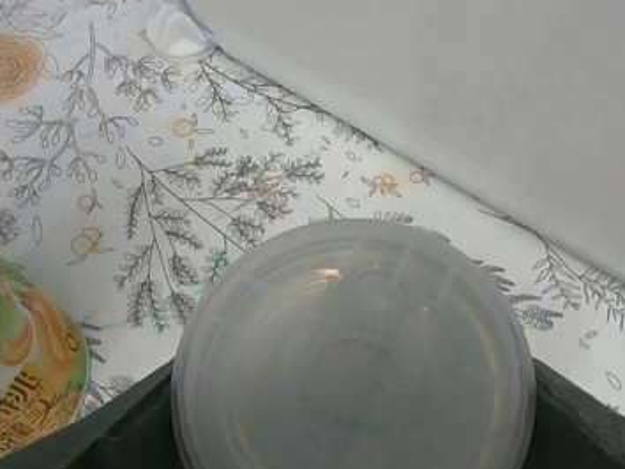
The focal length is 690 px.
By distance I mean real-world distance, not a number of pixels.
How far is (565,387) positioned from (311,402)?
0.044m

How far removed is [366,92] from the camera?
0.285m

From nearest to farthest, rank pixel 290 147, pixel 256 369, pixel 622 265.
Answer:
pixel 256 369, pixel 622 265, pixel 290 147

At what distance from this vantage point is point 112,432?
0.335 ft

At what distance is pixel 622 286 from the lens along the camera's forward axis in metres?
0.274

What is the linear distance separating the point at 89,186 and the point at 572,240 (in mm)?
207

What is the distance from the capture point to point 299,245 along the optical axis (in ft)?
0.423

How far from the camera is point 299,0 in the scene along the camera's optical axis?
26.5cm

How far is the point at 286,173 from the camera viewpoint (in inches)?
12.11

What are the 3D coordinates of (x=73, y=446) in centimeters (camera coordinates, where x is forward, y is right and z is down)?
(9.4, -3.2, 2.9)

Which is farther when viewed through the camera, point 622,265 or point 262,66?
point 262,66

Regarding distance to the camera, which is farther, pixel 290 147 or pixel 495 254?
pixel 290 147

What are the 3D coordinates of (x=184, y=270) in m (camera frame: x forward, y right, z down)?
(0.290, -0.053, 0.015)

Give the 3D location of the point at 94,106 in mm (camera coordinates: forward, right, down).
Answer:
(330, -100, -58)

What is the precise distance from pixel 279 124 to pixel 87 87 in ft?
0.307

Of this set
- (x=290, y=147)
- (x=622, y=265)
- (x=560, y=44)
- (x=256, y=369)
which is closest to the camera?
(x=256, y=369)

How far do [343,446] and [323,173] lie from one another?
202 mm

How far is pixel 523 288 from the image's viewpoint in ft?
0.907

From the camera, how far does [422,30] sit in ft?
0.766

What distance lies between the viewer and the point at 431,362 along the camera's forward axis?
119 millimetres

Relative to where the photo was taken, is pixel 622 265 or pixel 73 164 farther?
pixel 73 164

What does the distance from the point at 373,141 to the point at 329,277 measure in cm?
19.4
